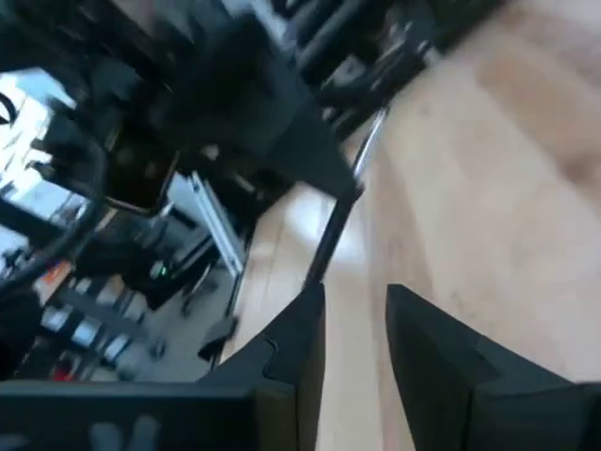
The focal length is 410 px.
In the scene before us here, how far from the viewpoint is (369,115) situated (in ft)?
1.602

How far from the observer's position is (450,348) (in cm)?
6.8

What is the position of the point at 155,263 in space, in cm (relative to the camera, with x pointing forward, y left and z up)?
(69.3, 24.3, -6.4)

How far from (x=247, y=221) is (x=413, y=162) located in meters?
0.297

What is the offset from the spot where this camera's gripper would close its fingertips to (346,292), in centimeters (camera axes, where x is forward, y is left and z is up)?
(18.9, -1.9, -3.0)

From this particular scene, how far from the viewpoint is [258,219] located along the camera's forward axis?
0.579m

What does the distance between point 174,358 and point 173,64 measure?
3339mm

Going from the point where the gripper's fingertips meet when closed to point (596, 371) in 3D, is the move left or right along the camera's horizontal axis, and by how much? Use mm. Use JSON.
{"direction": "right", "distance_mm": 92}

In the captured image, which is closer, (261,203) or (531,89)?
(531,89)

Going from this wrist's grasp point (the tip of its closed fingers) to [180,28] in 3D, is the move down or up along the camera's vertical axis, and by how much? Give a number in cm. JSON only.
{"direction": "up", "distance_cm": 9.1}

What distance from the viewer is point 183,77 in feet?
0.509

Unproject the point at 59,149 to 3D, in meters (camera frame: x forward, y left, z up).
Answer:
(0.182, 0.106, 0.033)

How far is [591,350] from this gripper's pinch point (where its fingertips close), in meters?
0.105

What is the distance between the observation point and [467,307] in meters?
0.204

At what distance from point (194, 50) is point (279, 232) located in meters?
0.336

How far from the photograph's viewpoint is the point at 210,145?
0.559 feet

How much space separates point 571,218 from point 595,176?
0.026 m

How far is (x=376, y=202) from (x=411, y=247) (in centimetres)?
8.4

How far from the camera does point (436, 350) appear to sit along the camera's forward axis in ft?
0.229

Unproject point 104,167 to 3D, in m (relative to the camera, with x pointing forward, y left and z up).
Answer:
(0.184, 0.087, 0.026)

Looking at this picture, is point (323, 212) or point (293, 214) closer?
point (323, 212)

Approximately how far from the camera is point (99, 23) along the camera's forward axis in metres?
0.141

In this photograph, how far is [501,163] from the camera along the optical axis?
0.827ft

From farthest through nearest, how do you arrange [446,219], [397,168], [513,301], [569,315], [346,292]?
[397,168]
[346,292]
[446,219]
[513,301]
[569,315]

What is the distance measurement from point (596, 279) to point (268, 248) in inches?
13.99

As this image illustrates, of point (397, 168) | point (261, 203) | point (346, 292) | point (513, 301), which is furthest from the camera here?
point (261, 203)

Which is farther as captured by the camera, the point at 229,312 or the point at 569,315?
the point at 229,312
